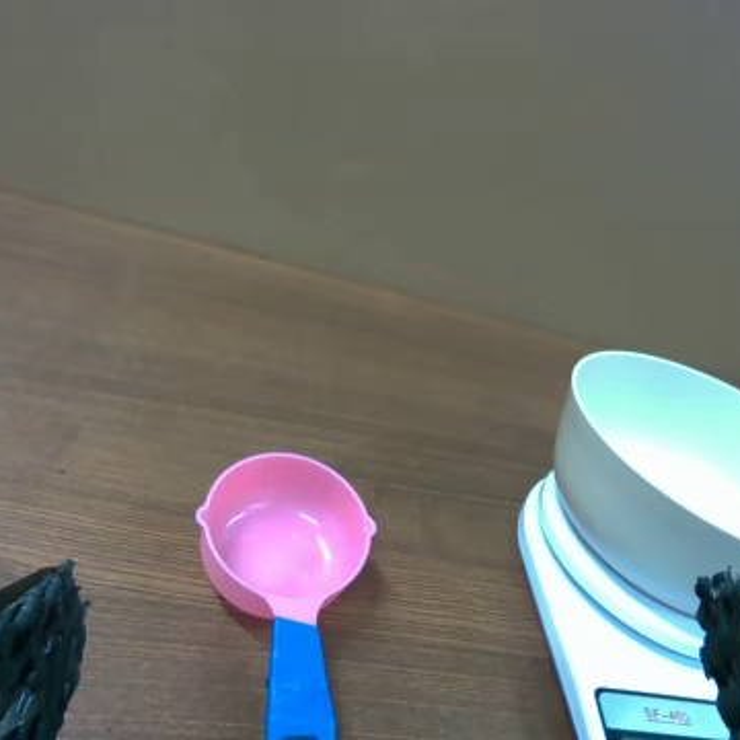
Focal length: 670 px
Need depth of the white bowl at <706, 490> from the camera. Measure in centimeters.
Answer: 40.3 cm
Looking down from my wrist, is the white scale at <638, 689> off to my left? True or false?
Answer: false
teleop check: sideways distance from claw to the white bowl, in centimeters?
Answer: 18.0 cm to the right
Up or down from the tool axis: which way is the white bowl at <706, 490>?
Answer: down
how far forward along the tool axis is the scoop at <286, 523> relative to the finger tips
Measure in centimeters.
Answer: 18.8 cm
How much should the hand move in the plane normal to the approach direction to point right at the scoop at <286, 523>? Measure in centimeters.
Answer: 5.9 cm to the left and 13.6 cm down
